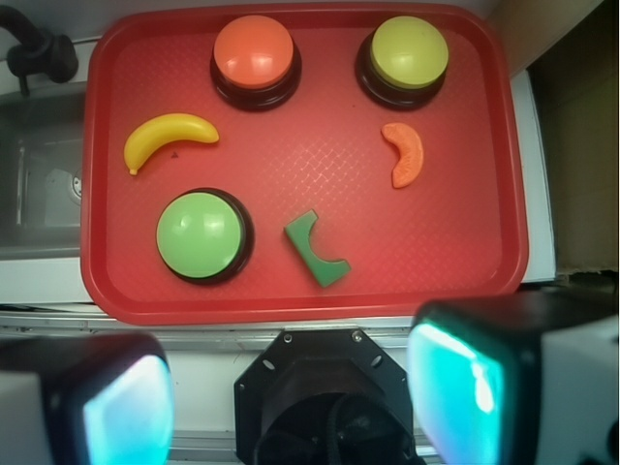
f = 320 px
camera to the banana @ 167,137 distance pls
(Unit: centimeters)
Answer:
Approximately 27.7 centimeters.
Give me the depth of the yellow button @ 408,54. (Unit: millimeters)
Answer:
274 millimeters, roughly.
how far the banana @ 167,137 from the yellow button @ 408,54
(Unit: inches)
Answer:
I'd say 8.9 inches.
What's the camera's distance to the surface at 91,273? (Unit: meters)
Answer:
Its depth is about 0.273 meters.
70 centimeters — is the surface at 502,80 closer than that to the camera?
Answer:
Yes
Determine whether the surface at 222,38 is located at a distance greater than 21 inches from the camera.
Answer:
No
